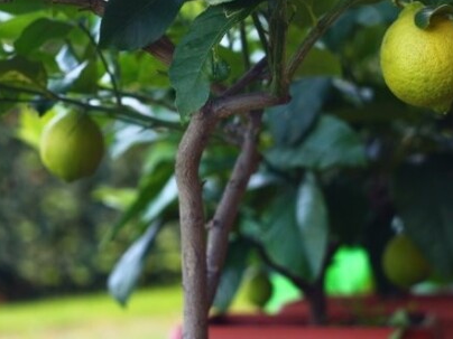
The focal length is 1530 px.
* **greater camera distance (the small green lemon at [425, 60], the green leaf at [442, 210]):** the green leaf
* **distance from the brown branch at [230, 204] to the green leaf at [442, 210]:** 0.39m
